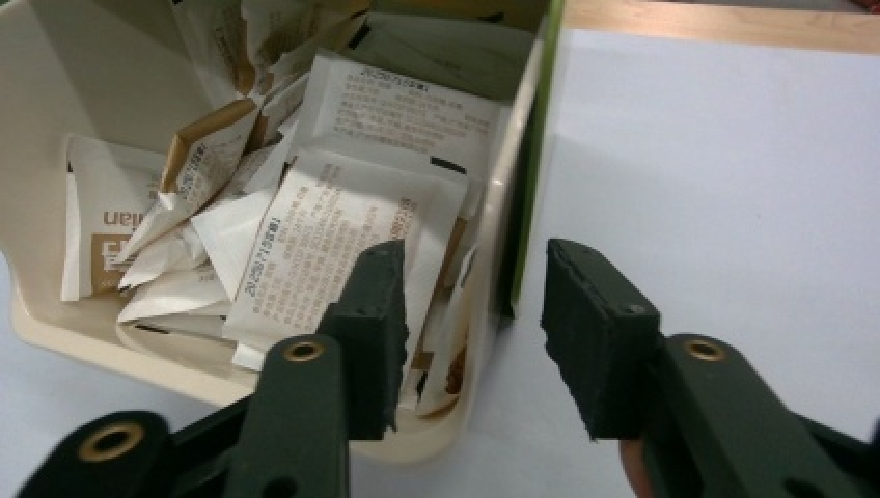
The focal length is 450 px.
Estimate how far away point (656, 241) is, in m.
0.197
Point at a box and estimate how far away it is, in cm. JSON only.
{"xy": [98, 81], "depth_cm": 13.7}
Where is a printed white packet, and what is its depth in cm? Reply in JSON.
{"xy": [115, 171], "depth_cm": 14.6}
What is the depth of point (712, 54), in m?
0.276
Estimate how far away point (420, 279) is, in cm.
14.3
